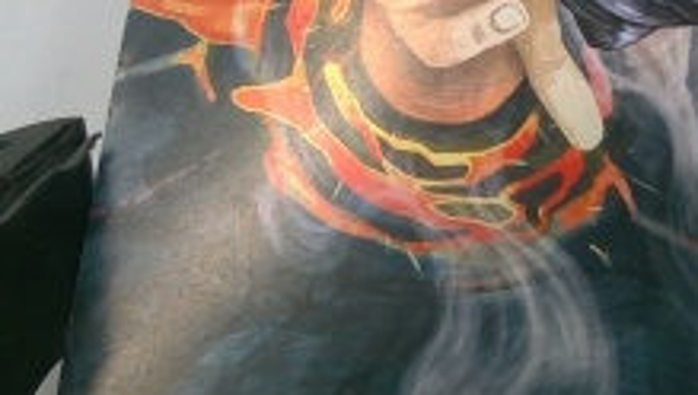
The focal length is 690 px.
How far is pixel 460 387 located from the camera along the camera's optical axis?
0.08 metres

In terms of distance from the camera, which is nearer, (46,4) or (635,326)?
(635,326)

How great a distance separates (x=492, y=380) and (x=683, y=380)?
2.3 cm

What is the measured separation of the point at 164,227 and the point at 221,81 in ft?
0.07

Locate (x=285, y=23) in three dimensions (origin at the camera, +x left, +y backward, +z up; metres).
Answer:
(0.009, -0.093, 0.024)

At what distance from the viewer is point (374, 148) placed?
8.8cm

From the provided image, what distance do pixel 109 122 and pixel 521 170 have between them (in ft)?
0.17

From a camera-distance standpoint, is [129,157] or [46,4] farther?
[46,4]

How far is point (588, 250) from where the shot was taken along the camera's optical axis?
0.09 meters

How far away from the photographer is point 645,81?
9.2cm

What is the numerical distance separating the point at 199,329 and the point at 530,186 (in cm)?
4.4

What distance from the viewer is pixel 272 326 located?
0.08 meters

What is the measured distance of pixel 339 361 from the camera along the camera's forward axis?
8.0 centimetres

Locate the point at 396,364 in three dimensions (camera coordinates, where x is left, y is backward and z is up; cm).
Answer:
(-0.6, -8.0, -1.9)

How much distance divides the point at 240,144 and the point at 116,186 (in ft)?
0.05

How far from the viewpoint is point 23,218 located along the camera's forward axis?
7.3cm

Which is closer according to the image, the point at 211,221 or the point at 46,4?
the point at 211,221

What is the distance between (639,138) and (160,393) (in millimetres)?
67

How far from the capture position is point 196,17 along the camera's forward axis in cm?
9.4

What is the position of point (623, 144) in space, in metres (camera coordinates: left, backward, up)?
(-0.036, -0.089, 0.007)

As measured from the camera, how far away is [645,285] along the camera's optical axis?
0.08m
